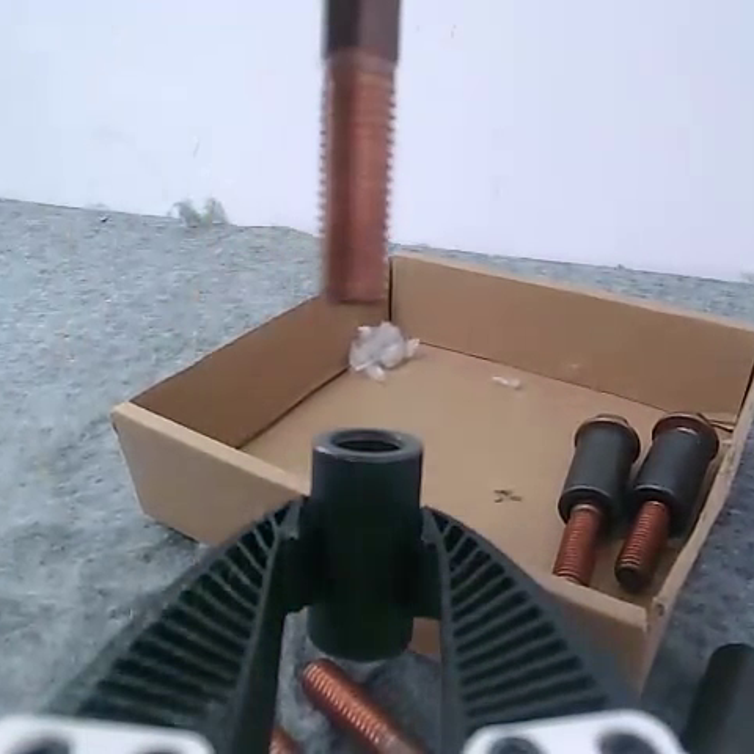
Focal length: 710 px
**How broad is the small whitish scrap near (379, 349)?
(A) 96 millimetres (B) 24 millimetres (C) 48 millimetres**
(B) 24 millimetres

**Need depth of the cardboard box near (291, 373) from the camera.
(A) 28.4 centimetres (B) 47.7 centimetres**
(A) 28.4 centimetres

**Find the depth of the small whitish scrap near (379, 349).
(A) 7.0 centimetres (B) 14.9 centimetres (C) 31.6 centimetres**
(C) 31.6 centimetres

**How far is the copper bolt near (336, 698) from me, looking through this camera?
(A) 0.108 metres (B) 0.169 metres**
(B) 0.169 metres

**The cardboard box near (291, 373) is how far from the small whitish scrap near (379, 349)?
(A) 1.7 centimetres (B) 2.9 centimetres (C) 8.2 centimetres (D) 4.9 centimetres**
(D) 4.9 centimetres

